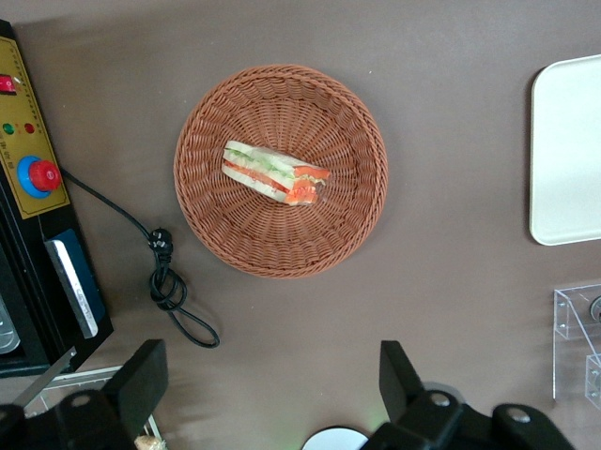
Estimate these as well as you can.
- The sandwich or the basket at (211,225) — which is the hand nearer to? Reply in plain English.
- The answer is the sandwich.
